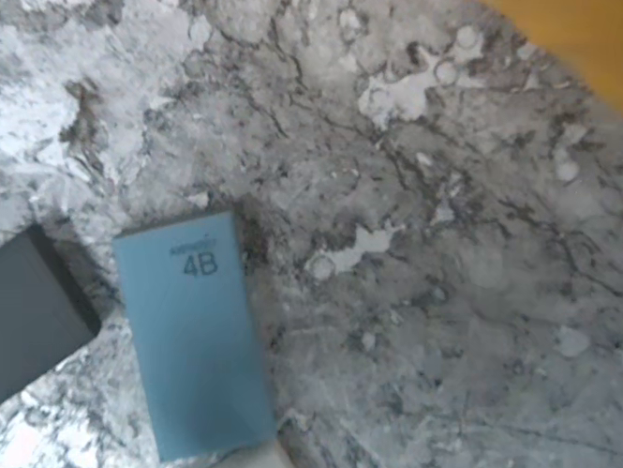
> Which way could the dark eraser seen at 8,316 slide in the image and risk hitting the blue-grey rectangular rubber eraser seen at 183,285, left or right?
right
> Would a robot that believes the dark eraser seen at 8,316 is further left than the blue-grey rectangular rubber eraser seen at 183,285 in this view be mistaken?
no
